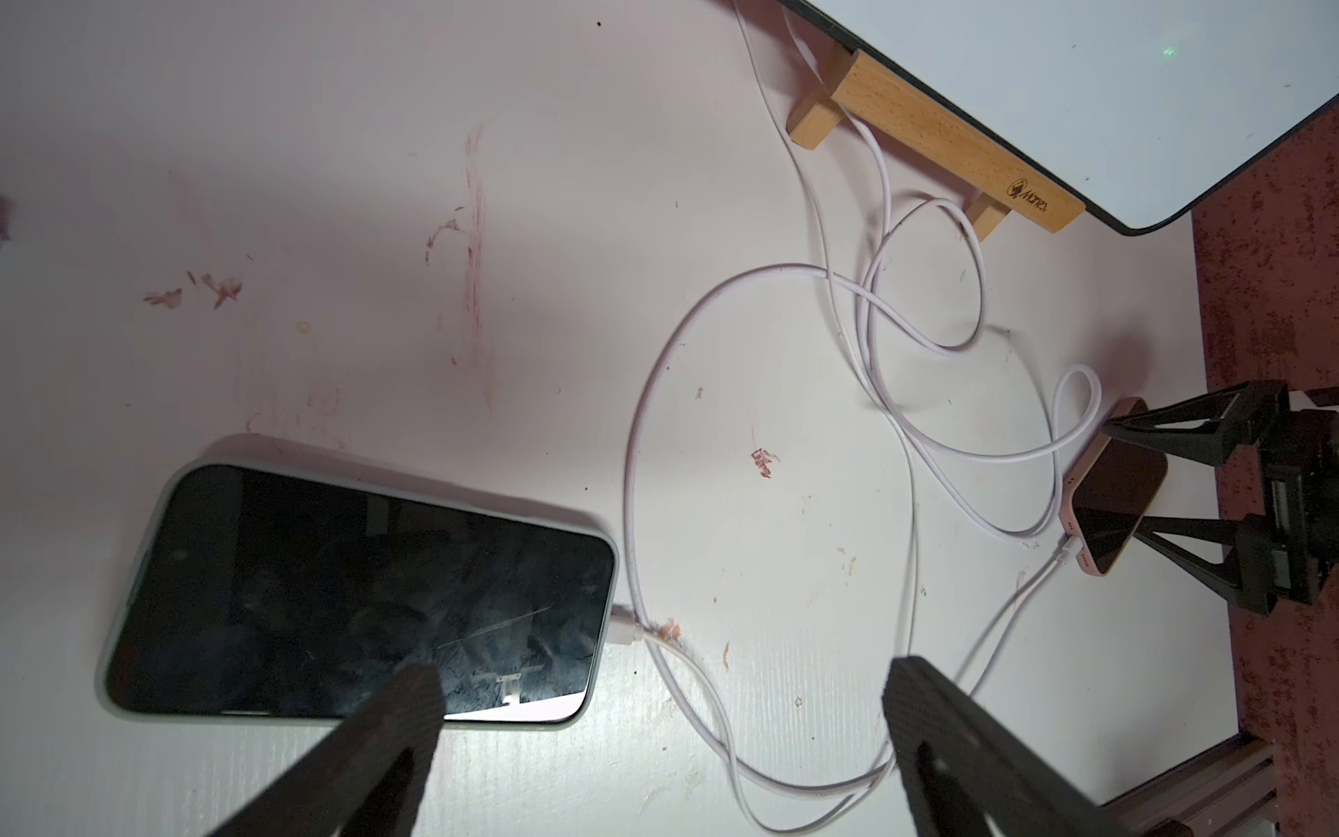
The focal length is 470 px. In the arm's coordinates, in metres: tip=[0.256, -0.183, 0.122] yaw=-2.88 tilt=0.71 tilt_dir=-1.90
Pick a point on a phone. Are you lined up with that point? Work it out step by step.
Phone: at (309, 582)
Where the gripper would land if it went straight down: (554, 576)
Offset right in the image ~ -0.080 m
Offset up in the image ~ 0.006 m
Image right, in the arm's axes = (cos(yaw), sin(yaw)) = (cos(-2.88), sin(-2.88)) = (-0.966, -0.259)
Image up, in the arm's axes = (-sin(yaw), cos(yaw)) = (0.259, -0.966)
Move = offset right * image right + offset up * image up = -0.080 * (-0.966, -0.259) + 0.006 * (0.259, -0.966) = (0.079, 0.015) m
Target = tip + move = (0.256, -0.183) + (0.079, 0.015) = (0.335, -0.168) m
Distance to move = sqrt(0.079**2 + 0.015**2) = 0.080 m
Lined up (within 0.02 m)? 0.080 >= 0.02, so no
